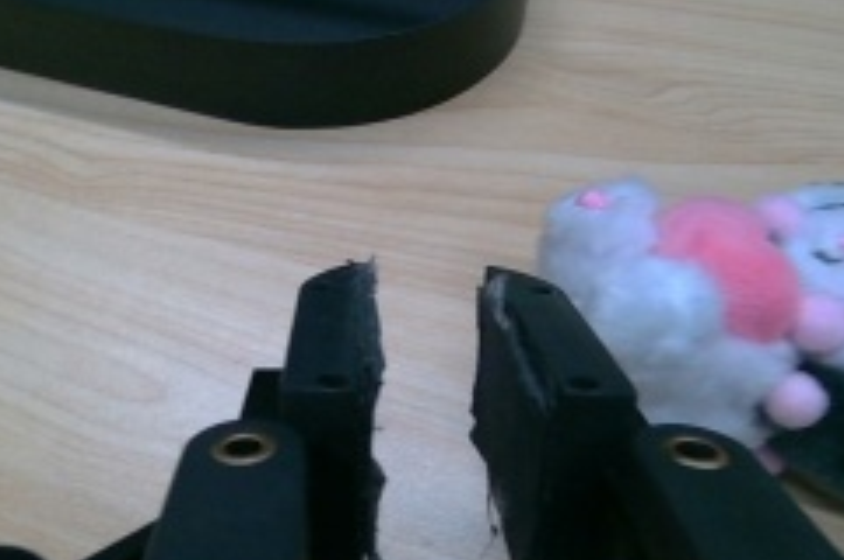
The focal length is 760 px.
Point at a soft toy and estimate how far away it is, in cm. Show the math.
Position in the image: (681, 281)
Opposite edges: (591, 186), (798, 424)
Size in pixels = sqrt((798 - 591)^2 + (424 - 186)^2) = 315 px
Actual size: about 5.6 cm
Distance from the camera = focal length * actual size / size in pixels = 760 * 5.6 / 315 = 13.5 cm
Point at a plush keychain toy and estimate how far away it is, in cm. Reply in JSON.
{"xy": [835, 323], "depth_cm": 12.9}
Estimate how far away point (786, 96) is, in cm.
24.1
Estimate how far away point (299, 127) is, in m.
0.230
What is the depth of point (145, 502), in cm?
15.7
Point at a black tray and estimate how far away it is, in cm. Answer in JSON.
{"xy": [278, 5], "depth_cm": 27.1}
